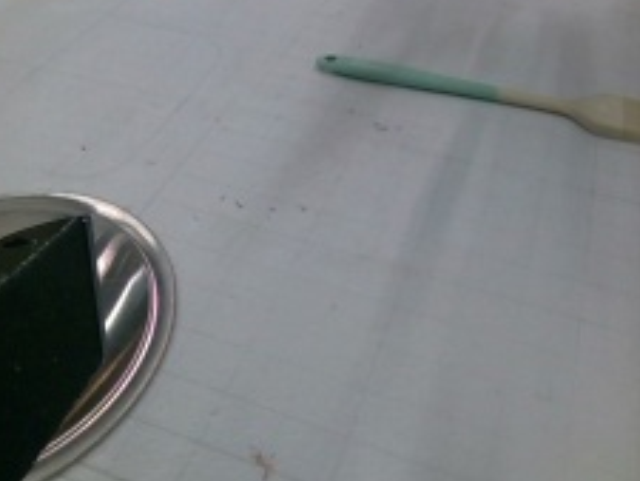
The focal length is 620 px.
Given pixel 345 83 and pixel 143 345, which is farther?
pixel 345 83

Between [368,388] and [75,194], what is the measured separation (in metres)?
0.17

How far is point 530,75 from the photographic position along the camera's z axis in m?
0.36

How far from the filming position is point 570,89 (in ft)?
1.17

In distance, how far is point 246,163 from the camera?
31.2cm

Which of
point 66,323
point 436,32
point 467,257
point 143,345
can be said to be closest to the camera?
point 66,323

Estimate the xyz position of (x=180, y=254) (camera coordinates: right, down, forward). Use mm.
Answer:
(-61, 6, 273)

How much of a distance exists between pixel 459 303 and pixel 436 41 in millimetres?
208

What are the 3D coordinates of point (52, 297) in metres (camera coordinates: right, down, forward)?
(-0.036, 0.008, 0.085)

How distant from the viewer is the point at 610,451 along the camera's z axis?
0.694 ft

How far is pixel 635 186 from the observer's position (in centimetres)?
29.9

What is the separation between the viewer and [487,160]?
1.026 feet

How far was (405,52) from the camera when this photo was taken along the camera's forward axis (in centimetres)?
38.3

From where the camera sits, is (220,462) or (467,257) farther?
(467,257)

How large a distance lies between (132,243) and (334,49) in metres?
0.19

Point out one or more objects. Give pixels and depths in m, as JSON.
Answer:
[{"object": "brush", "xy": [502, 92], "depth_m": 0.345}]

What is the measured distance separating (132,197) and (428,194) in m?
0.14

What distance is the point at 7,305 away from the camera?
7.5 cm
